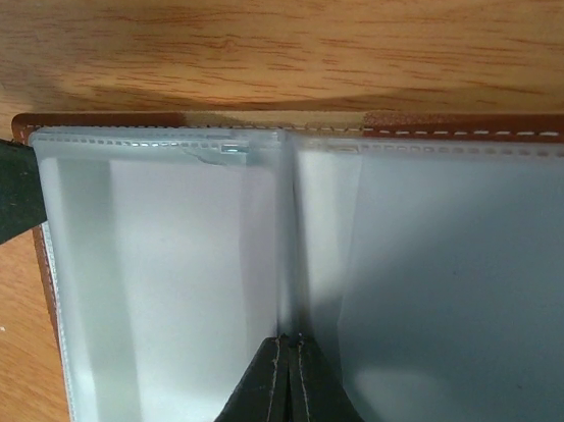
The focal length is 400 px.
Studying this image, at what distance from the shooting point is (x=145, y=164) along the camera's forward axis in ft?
0.286

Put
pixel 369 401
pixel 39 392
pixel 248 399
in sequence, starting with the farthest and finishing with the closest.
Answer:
pixel 39 392, pixel 369 401, pixel 248 399

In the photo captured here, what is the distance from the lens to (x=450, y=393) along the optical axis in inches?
3.00

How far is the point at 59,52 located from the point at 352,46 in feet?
0.264

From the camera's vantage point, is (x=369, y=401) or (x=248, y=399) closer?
(x=248, y=399)

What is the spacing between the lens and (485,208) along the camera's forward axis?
0.066 m

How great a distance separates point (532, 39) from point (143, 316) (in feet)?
0.319

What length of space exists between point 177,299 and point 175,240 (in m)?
0.015

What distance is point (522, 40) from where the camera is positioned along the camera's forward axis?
6.3 cm

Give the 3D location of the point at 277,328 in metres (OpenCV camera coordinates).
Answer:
(-0.001, 0.026, 0.089)

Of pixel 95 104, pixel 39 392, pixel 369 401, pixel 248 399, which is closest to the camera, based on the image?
pixel 248 399

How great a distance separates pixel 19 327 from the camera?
0.152 m

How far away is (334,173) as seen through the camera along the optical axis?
7.5 centimetres

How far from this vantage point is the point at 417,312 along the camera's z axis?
0.075 m

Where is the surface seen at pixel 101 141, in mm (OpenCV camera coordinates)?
(-40, -16, 89)

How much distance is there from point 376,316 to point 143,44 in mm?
81

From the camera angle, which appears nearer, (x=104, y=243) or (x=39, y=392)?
(x=104, y=243)

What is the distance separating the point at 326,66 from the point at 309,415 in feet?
0.202

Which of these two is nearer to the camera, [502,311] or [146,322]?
[502,311]

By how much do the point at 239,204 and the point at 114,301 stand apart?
0.044 m

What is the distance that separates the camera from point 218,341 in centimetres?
9.3

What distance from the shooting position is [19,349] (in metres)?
0.156

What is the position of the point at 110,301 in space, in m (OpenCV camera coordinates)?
(-0.043, 0.022, 0.100)
